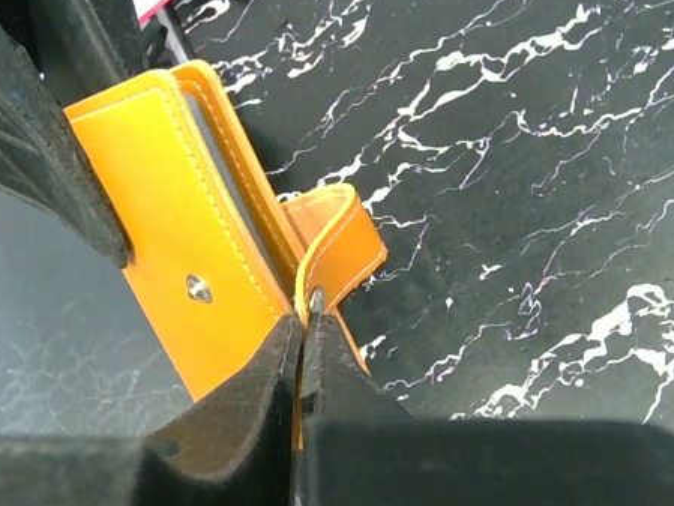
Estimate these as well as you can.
Query: How far is the surface at (222, 313) from where the picture was taken?
Result: I'd say 6.4 inches.
Query: Out of the surface at (191, 30) and the surface at (177, 278), which one is the farther away?
Result: The surface at (191, 30), it's more distant.
Query: Between the surface at (517, 11) and the surface at (248, 185), how far is it?
Result: Approximately 15.1 inches.
Query: how far away is the surface at (324, 231) from the camera in this shot
Result: Roughly 6.1 inches from the viewpoint.
